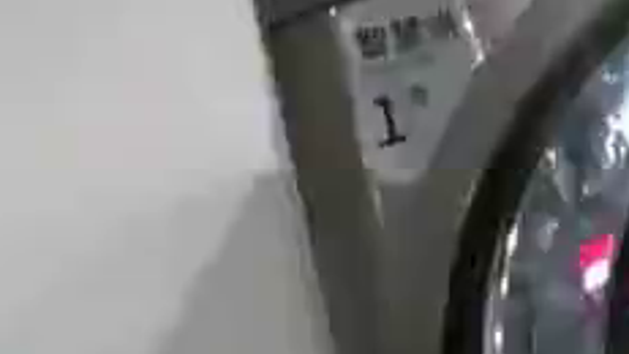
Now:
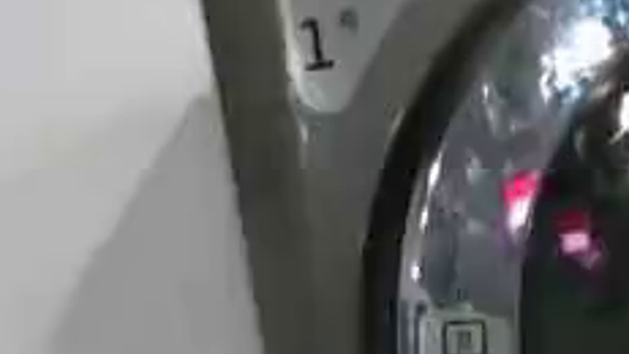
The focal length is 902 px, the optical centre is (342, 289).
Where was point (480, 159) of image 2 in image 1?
[554, 224]
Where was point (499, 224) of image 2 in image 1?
[576, 288]
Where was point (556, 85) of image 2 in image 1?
[624, 148]
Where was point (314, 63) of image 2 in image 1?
[387, 139]
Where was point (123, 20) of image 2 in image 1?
[187, 104]
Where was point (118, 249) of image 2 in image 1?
[189, 325]
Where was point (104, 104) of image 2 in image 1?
[171, 185]
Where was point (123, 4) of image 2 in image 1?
[186, 88]
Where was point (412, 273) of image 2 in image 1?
[495, 342]
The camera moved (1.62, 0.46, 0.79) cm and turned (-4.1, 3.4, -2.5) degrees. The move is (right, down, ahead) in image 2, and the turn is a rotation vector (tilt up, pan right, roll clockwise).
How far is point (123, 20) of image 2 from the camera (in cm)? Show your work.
Match in image 1: (187, 104)
Lens distortion: small
Without the rotation = (187, 104) rotated by (4.1, -3.4, 2.5) degrees = (138, 25)
Disparity in x = 138 - 123 = 15 px
Pixels from centre = 138 - 342 = -204 px
Depth = (focal length × move right - pixels from centre × move ahead) / disparity = (902 × 1.62 - (-204) × 0.79) / 15 = (1461.24 - (-161.16)) / 15 = 1622.4 / 15 = 108.2 cm
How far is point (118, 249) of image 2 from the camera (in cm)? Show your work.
Match in image 1: (189, 325)
Lens distortion: small
Without the rotation = (189, 325) rotated by (4.1, -3.4, 2.5) degrees = (133, 253)
Disparity in x = 133 - 118 = 15 px
Pixels from centre = 133 - 342 = -209 px
Depth = (focal length × move right - pixels from centre × move ahead) / disparity = (902 × 1.62 - (-209) × 0.79) / 15 = (1461.24 - (-165.11)) / 15 = 1626.35 / 15 = 108.4 cm
